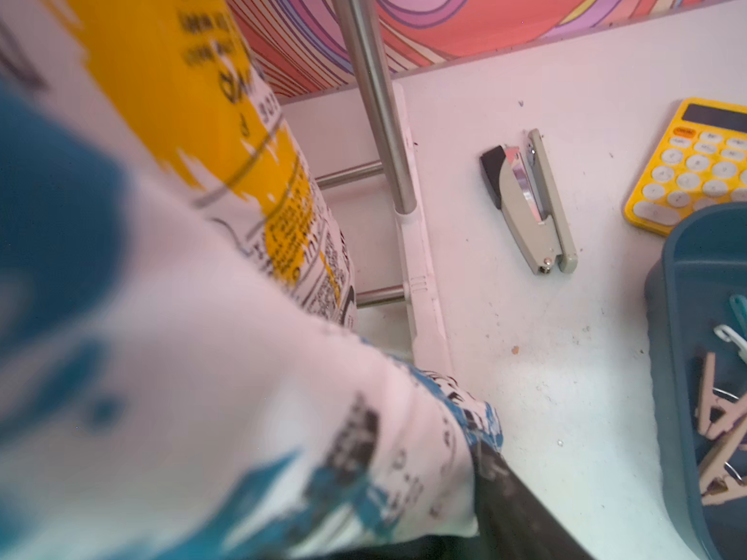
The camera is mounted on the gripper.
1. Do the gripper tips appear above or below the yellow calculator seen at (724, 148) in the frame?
The gripper tips appear below the yellow calculator seen at (724, 148) in the frame.
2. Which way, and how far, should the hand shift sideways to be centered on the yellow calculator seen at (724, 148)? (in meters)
Estimate: 0.340 metres right.
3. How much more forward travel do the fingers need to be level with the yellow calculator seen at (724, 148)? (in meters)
That'd be 0.260 metres.
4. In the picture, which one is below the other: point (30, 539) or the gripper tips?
Point (30, 539) appears below the gripper tips in the picture.
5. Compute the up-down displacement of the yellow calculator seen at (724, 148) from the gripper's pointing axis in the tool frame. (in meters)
The yellow calculator seen at (724, 148) is 0.054 metres up.
